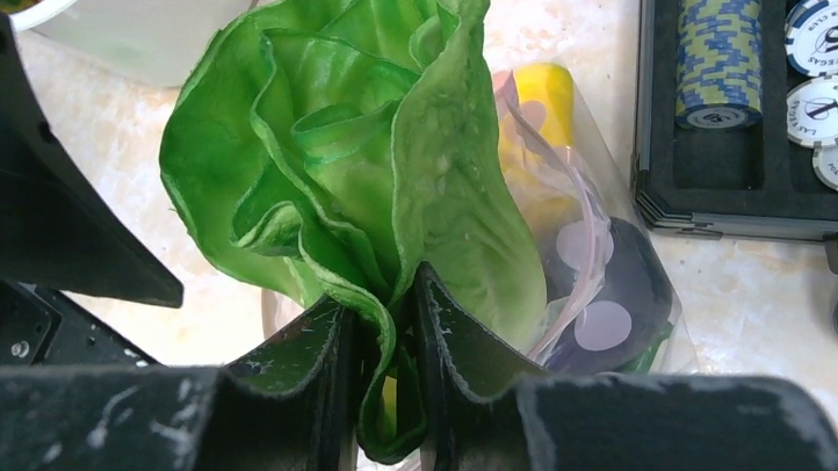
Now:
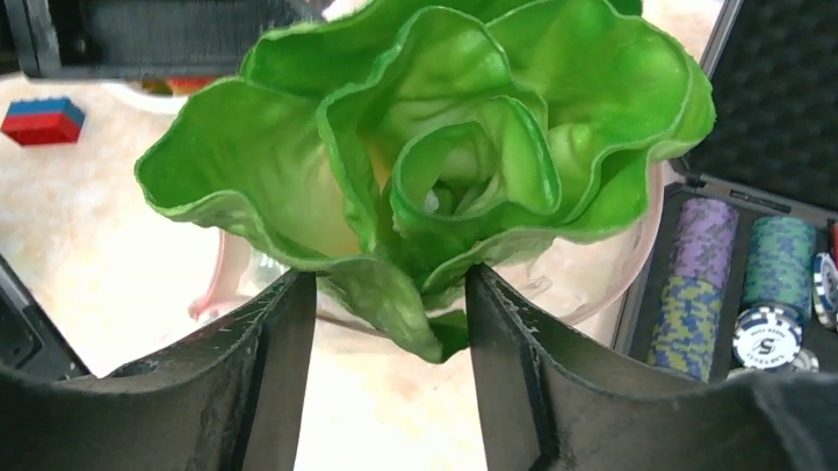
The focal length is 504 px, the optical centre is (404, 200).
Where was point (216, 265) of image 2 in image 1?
hidden
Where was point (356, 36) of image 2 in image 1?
moved
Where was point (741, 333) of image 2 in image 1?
[794, 34]
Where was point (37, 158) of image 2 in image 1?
hidden
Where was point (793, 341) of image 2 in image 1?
out of view
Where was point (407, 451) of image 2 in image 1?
hidden
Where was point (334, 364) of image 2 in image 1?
hidden
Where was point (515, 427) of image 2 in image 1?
on the gripper
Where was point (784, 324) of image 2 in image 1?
out of view
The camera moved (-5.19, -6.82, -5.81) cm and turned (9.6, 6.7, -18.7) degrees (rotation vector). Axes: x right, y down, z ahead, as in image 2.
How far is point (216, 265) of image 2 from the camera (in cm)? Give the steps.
Match in image 1: hidden, so can't triangulate
Depth: about 45.3 cm
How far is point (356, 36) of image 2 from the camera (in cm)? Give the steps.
Match in image 1: it moved, so can't triangulate
Depth: about 12.1 cm
